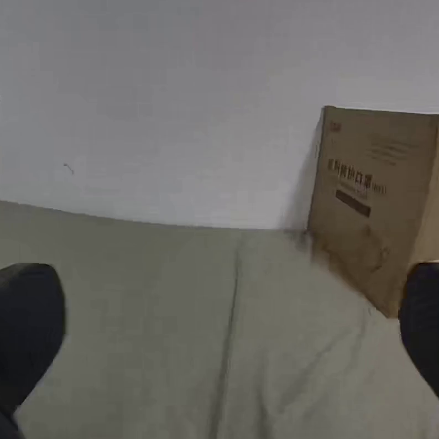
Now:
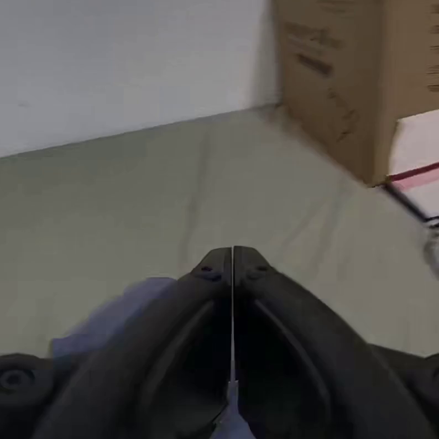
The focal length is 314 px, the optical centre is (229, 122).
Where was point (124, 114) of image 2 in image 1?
[162, 207]
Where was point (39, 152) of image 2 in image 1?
[67, 216]
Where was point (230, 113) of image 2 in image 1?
[261, 230]
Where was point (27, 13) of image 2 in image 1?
[100, 85]
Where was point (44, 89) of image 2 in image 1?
[93, 160]
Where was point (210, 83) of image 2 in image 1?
[249, 200]
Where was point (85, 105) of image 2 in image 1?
[128, 188]
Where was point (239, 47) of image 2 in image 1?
[283, 173]
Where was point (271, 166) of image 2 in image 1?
[302, 288]
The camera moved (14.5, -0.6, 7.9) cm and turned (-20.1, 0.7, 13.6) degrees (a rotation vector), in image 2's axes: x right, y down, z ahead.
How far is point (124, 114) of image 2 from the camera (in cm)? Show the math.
In image 1: (162, 207)
Lens distortion: too large to triangulate
Depth ≈ 106.0 cm
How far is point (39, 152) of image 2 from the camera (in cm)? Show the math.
In image 1: (67, 216)
Lens distortion: too large to triangulate
Depth ≈ 100.9 cm
